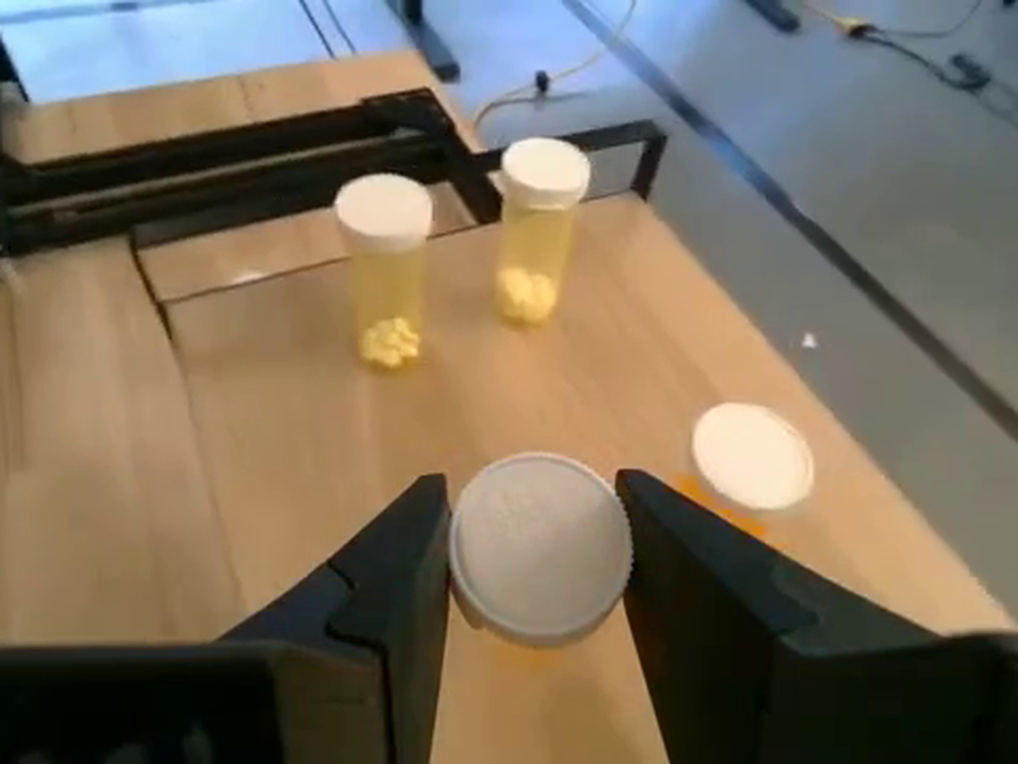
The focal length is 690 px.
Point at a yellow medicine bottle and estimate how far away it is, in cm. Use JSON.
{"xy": [548, 168], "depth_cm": 20.2}
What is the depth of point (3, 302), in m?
0.42
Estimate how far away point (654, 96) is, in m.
2.19
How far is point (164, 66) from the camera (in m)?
2.13
